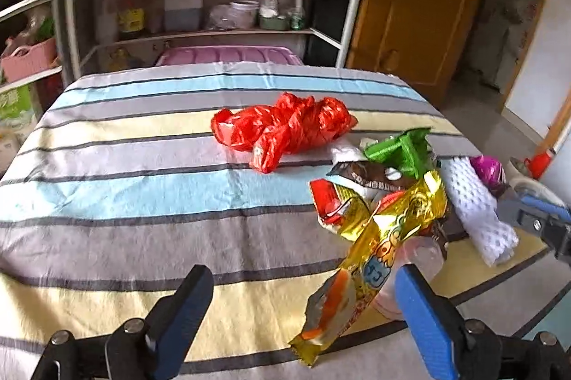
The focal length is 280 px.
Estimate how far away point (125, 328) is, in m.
0.065
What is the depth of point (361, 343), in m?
0.143
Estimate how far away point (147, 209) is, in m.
0.185
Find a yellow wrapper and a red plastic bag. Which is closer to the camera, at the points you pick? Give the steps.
Yellow wrapper: at (344, 296), depth ≈ 13.2 cm
Red plastic bag: at (292, 125), depth ≈ 22.6 cm
Comparison: 13.2 < 22.6
Closer to the camera: yellow wrapper
